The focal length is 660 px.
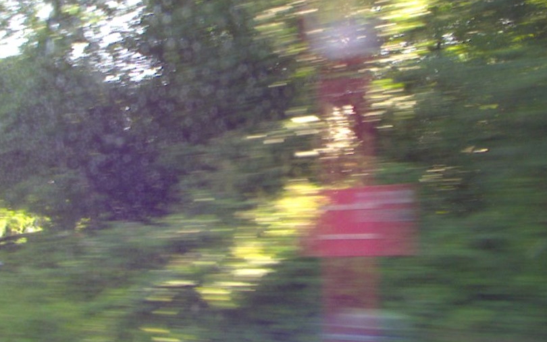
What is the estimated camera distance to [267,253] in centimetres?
865

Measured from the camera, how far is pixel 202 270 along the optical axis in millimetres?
8631

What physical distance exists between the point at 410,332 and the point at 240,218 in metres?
3.38

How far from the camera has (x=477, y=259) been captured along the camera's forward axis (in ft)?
25.1

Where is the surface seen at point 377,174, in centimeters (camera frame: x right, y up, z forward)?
(159, -7, 1086)

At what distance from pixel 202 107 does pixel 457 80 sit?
791 cm

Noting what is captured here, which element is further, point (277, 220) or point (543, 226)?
point (277, 220)

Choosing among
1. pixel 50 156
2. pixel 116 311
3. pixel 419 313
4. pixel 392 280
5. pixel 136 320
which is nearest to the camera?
pixel 419 313

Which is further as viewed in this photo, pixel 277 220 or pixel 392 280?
pixel 277 220

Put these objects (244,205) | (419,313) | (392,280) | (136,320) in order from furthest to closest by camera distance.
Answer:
1. (244,205)
2. (136,320)
3. (392,280)
4. (419,313)

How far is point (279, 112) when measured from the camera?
1273cm

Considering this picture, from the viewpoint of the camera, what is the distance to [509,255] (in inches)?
320

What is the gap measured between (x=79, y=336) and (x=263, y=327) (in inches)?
94.7

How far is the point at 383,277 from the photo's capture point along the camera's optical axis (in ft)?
24.8

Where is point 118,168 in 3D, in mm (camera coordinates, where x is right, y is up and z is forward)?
(-5170, 101, 21757)

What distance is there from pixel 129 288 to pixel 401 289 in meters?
3.67

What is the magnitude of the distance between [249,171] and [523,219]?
5076 millimetres

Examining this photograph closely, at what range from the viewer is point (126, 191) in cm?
2103

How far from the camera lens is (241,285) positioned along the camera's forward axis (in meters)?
7.23

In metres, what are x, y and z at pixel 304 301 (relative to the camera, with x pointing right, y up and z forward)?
(0.36, -1.49, 7.90)

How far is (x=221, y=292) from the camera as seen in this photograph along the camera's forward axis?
8.27m

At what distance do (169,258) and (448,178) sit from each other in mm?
5487

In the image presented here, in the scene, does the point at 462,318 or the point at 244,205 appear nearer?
the point at 462,318
